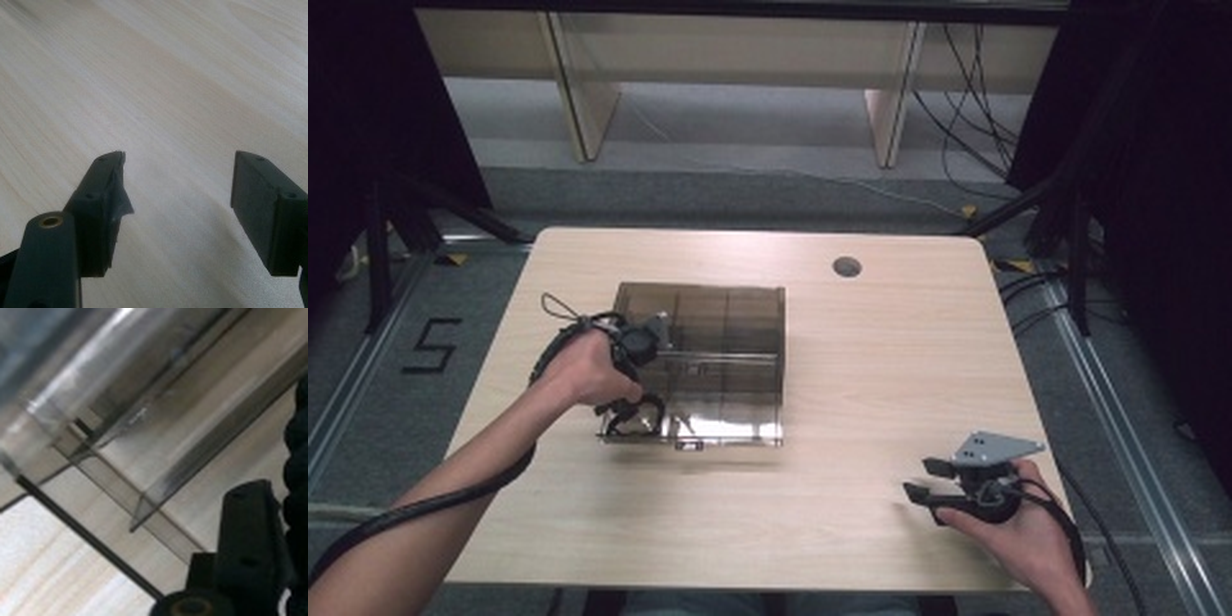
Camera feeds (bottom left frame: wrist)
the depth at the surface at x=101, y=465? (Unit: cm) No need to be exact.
15 centimetres
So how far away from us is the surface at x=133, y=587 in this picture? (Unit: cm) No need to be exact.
16 centimetres
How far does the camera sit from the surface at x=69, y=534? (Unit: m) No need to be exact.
0.16 metres
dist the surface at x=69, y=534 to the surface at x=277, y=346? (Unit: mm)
80 millimetres
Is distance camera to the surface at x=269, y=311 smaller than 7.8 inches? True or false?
true
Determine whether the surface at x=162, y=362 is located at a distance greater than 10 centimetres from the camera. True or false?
true
